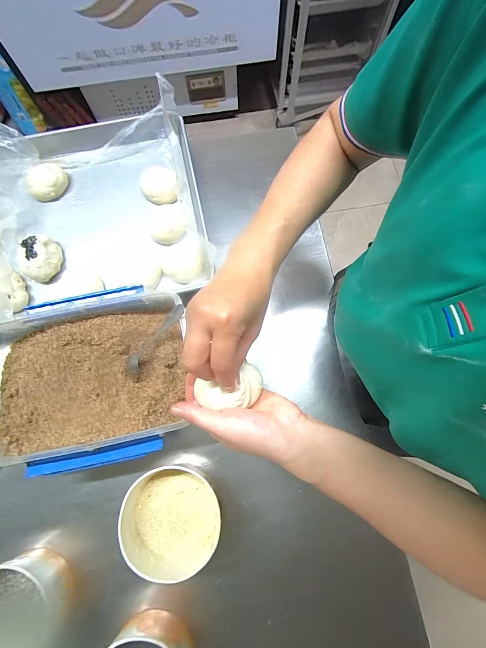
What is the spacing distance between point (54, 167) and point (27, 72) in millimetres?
1319

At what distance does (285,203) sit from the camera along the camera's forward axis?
303 millimetres

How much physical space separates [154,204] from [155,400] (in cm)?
38.8

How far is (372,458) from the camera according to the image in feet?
0.904

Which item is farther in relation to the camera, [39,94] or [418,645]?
[39,94]

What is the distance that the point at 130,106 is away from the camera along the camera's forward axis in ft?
5.293

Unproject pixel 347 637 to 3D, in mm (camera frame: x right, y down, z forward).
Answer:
(144, 434, 403)

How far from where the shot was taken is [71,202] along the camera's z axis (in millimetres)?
607

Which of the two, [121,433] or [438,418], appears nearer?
[438,418]

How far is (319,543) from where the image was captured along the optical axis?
431mm

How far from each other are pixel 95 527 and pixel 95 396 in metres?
0.197

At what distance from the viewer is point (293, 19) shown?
113.2 centimetres

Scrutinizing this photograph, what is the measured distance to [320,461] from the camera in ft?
0.852

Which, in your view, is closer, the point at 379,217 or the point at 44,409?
the point at 44,409

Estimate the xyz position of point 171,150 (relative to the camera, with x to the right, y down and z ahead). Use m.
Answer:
(-0.147, -0.355, 0.596)

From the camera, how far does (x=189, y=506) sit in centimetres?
42.2

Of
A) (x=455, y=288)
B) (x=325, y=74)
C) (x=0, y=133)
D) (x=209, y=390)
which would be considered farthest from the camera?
(x=325, y=74)

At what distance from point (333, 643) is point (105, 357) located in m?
0.518

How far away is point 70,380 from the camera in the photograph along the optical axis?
18.04 inches

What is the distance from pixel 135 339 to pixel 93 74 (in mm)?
1613

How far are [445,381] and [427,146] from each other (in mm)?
164

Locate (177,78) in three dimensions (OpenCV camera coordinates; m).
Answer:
(-0.314, -1.174, 1.395)

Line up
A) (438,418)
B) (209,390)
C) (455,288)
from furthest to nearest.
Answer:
(209,390)
(438,418)
(455,288)
